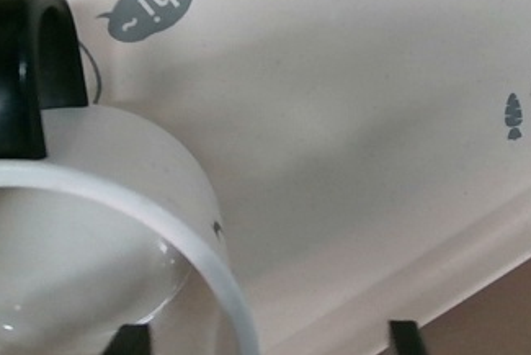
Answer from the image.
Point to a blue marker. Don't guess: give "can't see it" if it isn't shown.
can't see it
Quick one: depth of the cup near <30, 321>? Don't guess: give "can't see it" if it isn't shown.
20.3 centimeters
